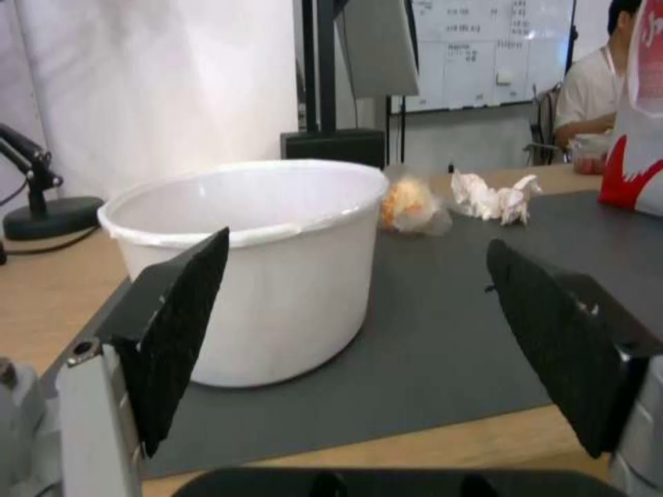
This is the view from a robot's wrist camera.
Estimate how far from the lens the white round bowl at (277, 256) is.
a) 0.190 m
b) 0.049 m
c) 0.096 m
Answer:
a
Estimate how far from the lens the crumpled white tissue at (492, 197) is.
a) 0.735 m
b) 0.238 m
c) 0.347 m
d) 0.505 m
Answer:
d
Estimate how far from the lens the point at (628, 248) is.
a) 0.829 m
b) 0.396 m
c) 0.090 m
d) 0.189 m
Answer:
b
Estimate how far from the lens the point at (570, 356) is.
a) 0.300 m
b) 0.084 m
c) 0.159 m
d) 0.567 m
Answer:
b
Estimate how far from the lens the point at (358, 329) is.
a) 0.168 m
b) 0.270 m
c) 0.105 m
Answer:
b
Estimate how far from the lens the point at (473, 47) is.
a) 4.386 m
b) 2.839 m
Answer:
b
